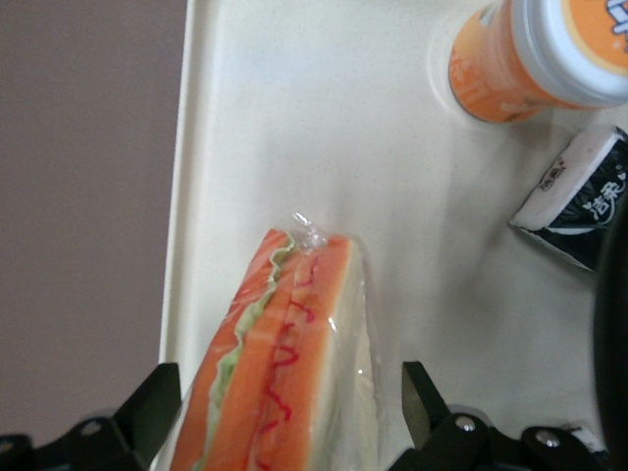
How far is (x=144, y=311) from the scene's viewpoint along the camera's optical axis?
0.667 ft

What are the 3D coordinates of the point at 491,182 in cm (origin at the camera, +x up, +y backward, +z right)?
(2.6, -18.1, 8.3)

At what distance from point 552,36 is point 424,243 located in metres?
0.109

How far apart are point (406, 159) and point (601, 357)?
118mm

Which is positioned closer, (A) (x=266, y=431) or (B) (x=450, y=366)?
(A) (x=266, y=431)

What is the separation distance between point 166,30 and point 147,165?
0.208ft

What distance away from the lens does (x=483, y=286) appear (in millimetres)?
191

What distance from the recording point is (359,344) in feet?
0.528

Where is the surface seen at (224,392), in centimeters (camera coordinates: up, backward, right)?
(-4.9, -11.7, -2.9)

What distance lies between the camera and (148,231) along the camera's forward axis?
194 mm

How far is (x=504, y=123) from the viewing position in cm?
17.5

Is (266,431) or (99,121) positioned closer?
(266,431)

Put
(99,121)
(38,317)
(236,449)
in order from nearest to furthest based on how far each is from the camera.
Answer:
(236,449) → (99,121) → (38,317)

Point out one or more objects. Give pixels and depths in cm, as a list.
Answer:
- tray (295, 128): 18.0 cm
- sandwich (285, 363): 12.3 cm

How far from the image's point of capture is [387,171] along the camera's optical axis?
0.182 m

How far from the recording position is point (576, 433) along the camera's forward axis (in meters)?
0.199

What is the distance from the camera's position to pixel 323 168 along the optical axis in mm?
183

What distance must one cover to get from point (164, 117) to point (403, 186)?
121 millimetres
